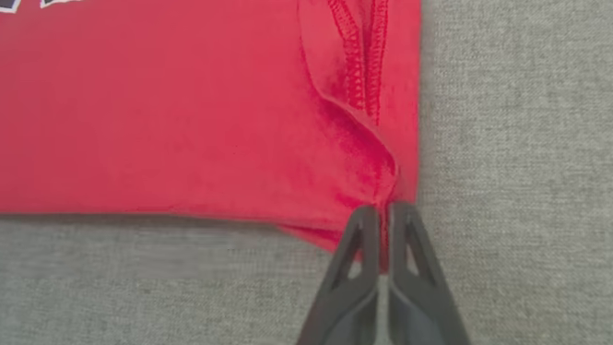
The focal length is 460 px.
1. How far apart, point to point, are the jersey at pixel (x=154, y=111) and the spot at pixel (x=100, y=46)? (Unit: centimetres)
4.3 centimetres.
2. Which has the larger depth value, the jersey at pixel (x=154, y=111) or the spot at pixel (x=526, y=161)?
The jersey at pixel (x=154, y=111).
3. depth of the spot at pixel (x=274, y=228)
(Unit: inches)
5.7 inches.
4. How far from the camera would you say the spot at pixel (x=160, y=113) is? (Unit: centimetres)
16.9 centimetres.
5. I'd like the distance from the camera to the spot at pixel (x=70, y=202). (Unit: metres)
0.170 metres.
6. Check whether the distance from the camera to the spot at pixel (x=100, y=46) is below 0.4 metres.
Yep.
